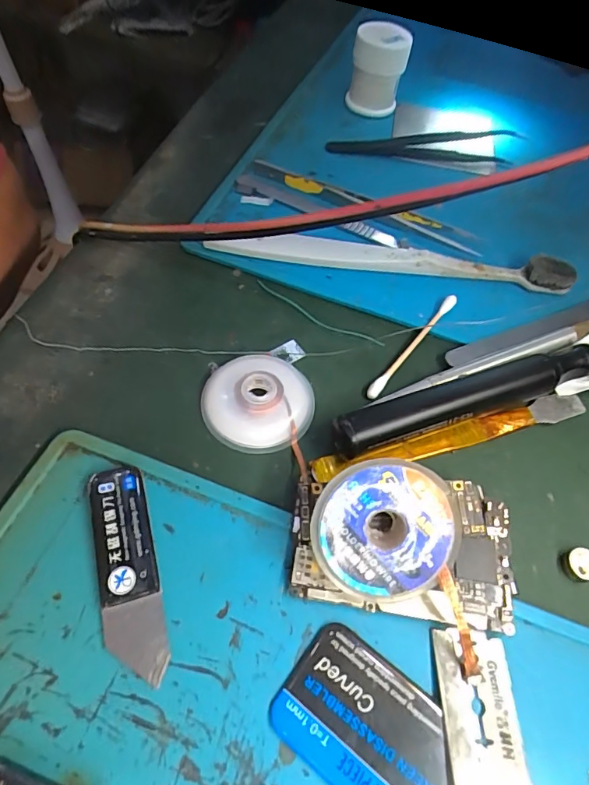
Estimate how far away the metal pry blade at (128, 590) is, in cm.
15.1
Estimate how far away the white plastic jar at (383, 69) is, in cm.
29.4
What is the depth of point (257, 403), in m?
0.184
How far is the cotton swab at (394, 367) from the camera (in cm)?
20.9
